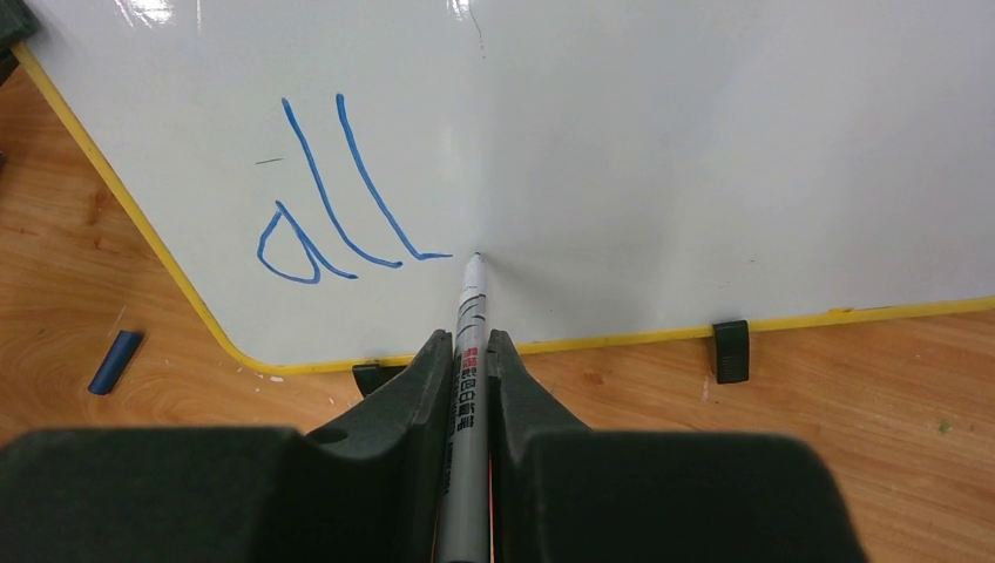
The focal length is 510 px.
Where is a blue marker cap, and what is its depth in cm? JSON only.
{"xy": [129, 339], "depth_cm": 30.7}
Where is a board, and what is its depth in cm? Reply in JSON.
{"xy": [699, 163], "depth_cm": 16.7}
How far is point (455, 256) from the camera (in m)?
0.199
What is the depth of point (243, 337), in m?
0.238
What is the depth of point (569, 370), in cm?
24.7
